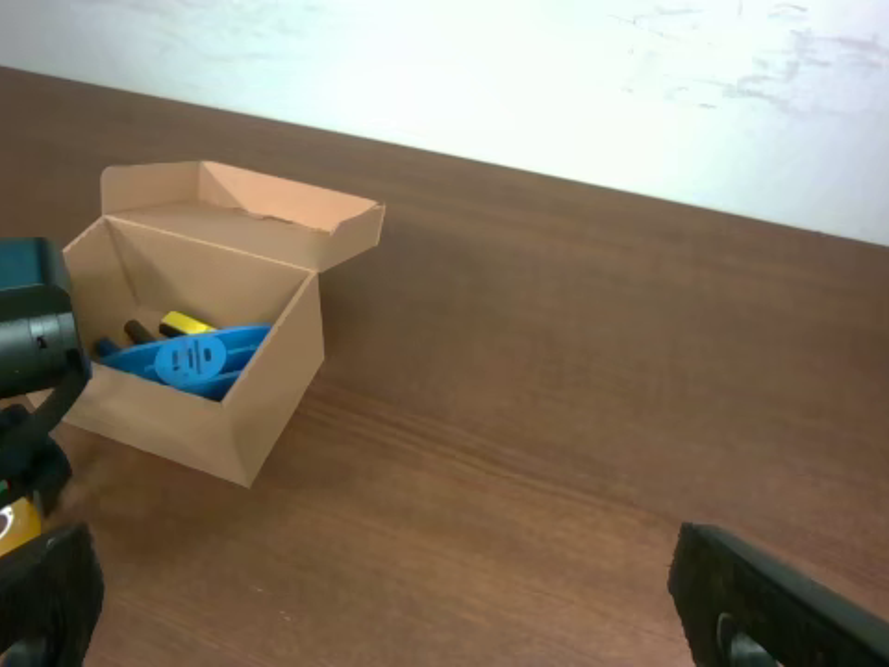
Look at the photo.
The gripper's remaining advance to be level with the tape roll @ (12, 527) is 0.22 meters.
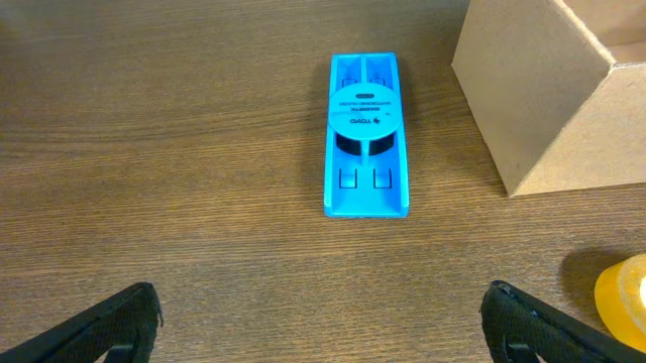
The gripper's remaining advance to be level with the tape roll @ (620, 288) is 0.05 meters.
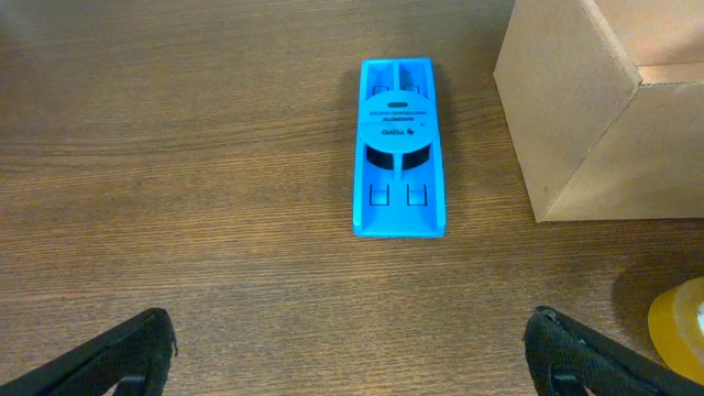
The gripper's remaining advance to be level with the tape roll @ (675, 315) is 0.05 meters.
